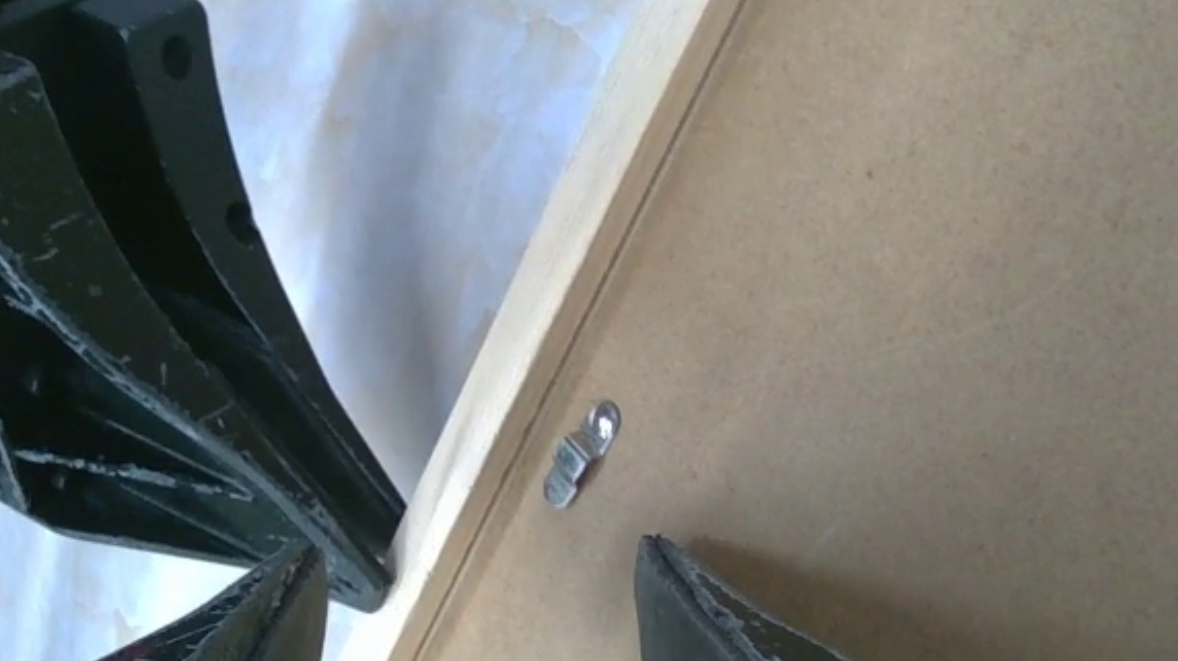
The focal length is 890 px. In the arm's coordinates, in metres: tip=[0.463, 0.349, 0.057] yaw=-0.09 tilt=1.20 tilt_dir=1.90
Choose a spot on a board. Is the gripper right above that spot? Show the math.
Board: pixel (1032, 346)
Spot straight below the gripper: (592, 558)
Offset right in the picture ≈ 0.078 m
Offset up in the picture ≈ 0.026 m
Picture right, in the arm's axes = (cos(yaw), sin(yaw)) = (cos(-0.09), sin(-0.09)) = (0.996, -0.090)
Picture up, in the arm's axes = (-sin(yaw), cos(yaw)) = (0.090, 0.996)
Move = offset right * picture right + offset up * picture up = 0.078 * (0.996, -0.090) + 0.026 * (0.090, 0.996) = (0.080, 0.019) m
New position = tip + move = (0.463, 0.349) + (0.080, 0.019) = (0.543, 0.368) m
Distance to move = sqrt(0.080^2 + 0.019^2) = 0.082 m
Lined up (within 0.02 m)? 0.082 >= 0.02, so no
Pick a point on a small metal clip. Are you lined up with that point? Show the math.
Small metal clip: pixel (581, 451)
Spot straight below the gripper: (592, 558)
Offset right in the picture ≈ 0.001 m
Offset up in the picture ≈ 0.020 m
Picture right, in the arm's axes = (cos(yaw), sin(yaw)) = (cos(-0.09), sin(-0.09)) = (0.996, -0.090)
Picture up, in the arm's axes = (-sin(yaw), cos(yaw)) = (0.090, 0.996)
Move = offset right * picture right + offset up * picture up = 0.001 * (0.996, -0.090) + 0.020 * (0.090, 0.996) = (0.003, 0.020) m
New position = tip + move = (0.463, 0.349) + (0.003, 0.020) = (0.466, 0.369) m
Distance to move = sqrt(0.003^2 + 0.020^2) = 0.02022 m
Lined up (within 0.02 m)? 0.02022 >= 0.02, so no
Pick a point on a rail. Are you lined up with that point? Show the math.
Rail: pixel (559, 285)
Spot straight below the gripper: (592, 558)
Offset right in the picture ≈ 0.005 m (measured parallel to the ground, though from here the point appears left of the landing spot)
Offset up in the picture ≈ 0.050 m
Picture right, in the arm's axes = (cos(yaw), sin(yaw)) = (cos(-0.09), sin(-0.09)) = (0.996, -0.090)
Picture up, in the arm's axes = (-sin(yaw), cos(yaw)) = (0.090, 0.996)
Move = offset right * picture right + offset up * picture up = 0.005 * (0.996, -0.090) + 0.050 * (0.090, 0.996) = (0.009, 0.049) m
New position = tip + move = (0.463, 0.349) + (0.009, 0.049) = (0.472, 0.398) m
Distance to move = sqrt(0.009^2 + 0.049^2) = 0.050 m
Lined up (within 0.02 m)? 0.050 >= 0.02, so no
